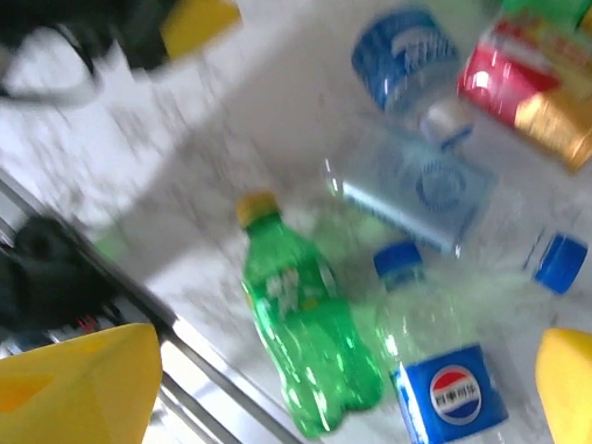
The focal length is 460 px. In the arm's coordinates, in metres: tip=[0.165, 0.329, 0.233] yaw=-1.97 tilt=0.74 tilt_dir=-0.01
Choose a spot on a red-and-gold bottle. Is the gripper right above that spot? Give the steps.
Red-and-gold bottle: at (550, 94)
Spot straight below the gripper: (460, 309)
Error right in the picture ≈ 0.060 m
Error up in the picture ≈ 0.115 m
Picture right, in the arm's axes = (cos(yaw), sin(yaw)) = (cos(-1.97), sin(-1.97)) = (-0.389, -0.921)
Picture up, in the arm's axes = (-sin(yaw), cos(yaw)) = (0.921, -0.389)
Move = error right × picture right + error up × picture up = 0.060 × (-0.389, -0.921) + 0.115 × (0.921, -0.389) = (0.083, -0.100) m
New position = tip + move = (0.165, 0.329) + (0.083, -0.100) = (0.248, 0.229) m
Length of the move = √(0.083² + (-0.100)²) = 0.130 m
Lined up (within 0.02 m)? 0.130 ≥ 0.02, so no
